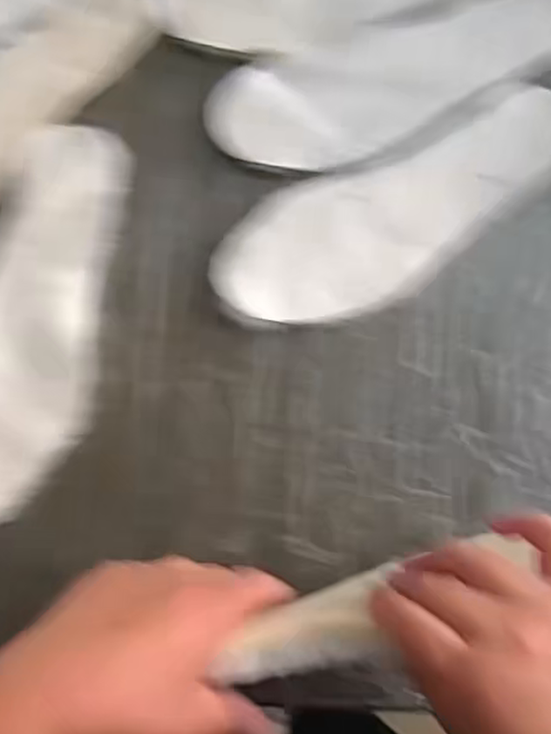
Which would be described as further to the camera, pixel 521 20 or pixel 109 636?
pixel 521 20

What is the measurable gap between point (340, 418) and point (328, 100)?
0.708 feet

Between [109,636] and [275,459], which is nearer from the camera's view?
[109,636]

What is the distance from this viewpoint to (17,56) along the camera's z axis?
467 millimetres

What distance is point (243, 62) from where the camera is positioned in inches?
18.73

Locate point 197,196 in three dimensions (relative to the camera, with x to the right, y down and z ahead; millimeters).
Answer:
(-53, -115, 467)

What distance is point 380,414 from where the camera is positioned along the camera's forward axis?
0.45 meters

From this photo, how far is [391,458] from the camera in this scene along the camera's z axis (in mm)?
447

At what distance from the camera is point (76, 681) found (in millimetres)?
297

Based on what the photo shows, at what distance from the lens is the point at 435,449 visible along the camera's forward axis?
1.469 ft

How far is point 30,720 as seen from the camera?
28.3cm

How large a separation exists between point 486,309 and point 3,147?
1.107 feet

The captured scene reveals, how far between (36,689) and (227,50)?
40.6 centimetres

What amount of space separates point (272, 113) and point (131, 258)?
0.451ft

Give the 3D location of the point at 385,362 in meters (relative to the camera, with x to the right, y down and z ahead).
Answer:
(0.072, -0.003, 0.454)

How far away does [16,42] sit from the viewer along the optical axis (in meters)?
0.47

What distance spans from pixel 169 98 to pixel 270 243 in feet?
0.42

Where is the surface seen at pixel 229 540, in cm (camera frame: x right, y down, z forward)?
(-2.9, 10.9, 43.1)

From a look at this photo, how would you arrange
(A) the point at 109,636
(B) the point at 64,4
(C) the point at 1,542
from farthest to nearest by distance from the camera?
(B) the point at 64,4 > (C) the point at 1,542 > (A) the point at 109,636

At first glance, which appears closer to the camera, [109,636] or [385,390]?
[109,636]

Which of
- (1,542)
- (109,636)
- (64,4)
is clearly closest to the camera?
(109,636)

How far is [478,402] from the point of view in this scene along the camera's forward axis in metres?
0.45

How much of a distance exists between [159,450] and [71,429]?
0.06 m
